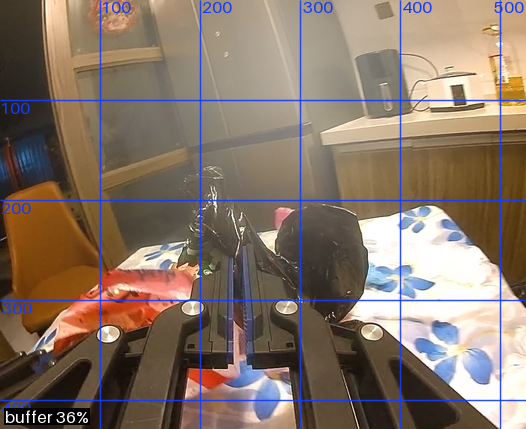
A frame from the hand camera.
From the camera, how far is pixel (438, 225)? Estimated at 464 mm.
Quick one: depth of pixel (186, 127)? Pixel (186, 127) sits about 1312 mm away.
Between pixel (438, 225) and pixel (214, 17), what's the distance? I'd say 1072 mm.
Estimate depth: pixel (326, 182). Around 1032 mm.
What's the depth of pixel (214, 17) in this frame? That's 896 mm.
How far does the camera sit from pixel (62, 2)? 755 mm or so.
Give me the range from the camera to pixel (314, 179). About 973 mm.
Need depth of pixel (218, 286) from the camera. 98 mm from the camera.
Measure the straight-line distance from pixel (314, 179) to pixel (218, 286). Around 910 mm.
